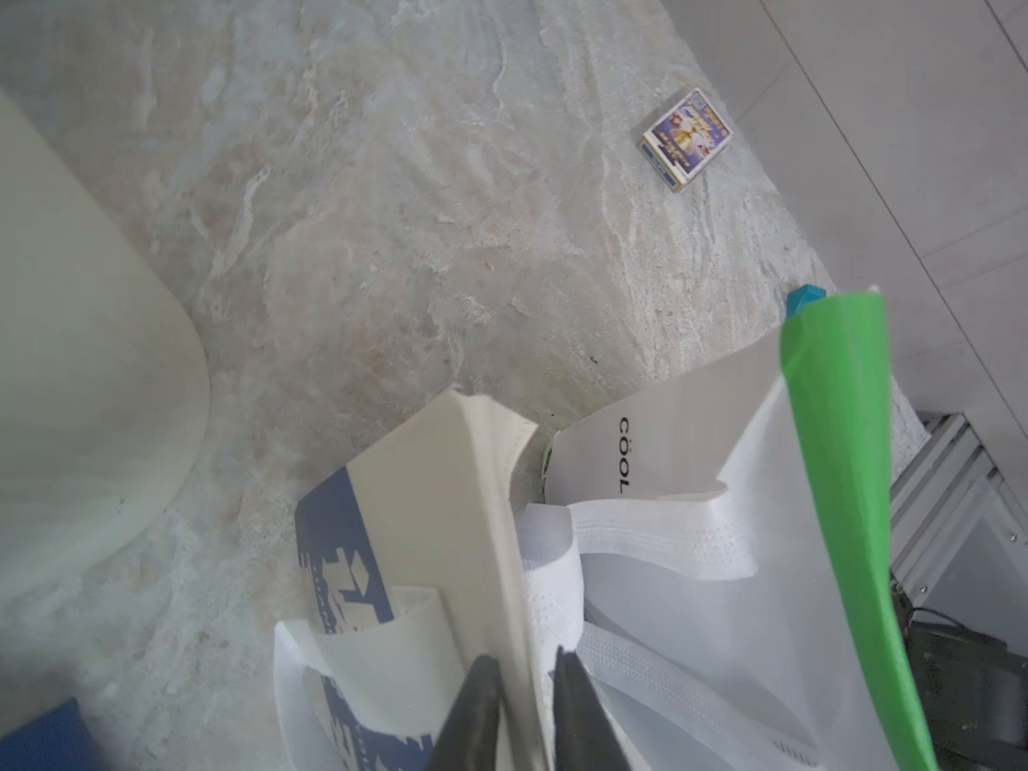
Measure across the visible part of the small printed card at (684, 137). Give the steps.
Actual size: about 6.1 cm
Edges: (664, 115), (707, 162)
Apparent size = sqrt((707 - 664)^2 + (162 - 115)^2) = 64 px
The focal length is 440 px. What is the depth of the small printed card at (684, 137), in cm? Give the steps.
Distance = focal length * actual size / apparent size = 440 * 6.1 / 64 = 41.9 cm
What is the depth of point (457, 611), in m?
0.10
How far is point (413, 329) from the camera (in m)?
0.34
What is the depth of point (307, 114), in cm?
34.6
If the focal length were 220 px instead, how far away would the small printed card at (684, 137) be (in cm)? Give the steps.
Distance = focal length * actual size / apparent size = 220 * 6.1 / 64 = 21.0 cm
